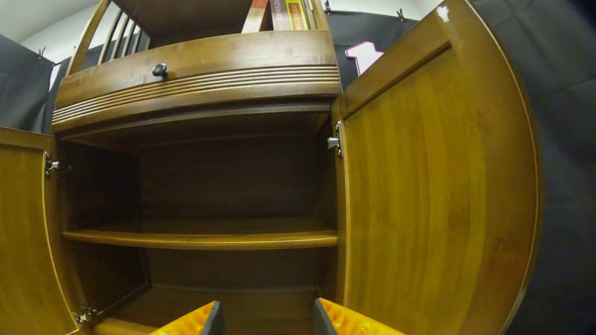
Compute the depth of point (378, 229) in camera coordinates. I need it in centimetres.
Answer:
24.4
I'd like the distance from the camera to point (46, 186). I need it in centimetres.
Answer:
29.5
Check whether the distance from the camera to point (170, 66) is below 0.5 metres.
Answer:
Yes.
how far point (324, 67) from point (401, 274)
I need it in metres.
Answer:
0.327
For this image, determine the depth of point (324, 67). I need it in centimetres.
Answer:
36.1
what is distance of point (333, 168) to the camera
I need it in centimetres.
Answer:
41.0
